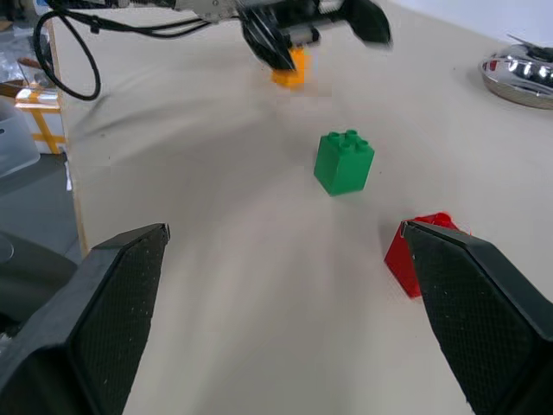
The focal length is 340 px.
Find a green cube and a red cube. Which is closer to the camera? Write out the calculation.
Green cube: at (344, 156), depth ~ 25.0 cm
Red cube: at (398, 259), depth ~ 21.0 cm
Comparison: 21.0 < 25.0
Answer: red cube
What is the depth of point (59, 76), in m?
0.40
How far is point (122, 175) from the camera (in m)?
0.28
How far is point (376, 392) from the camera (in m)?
0.16
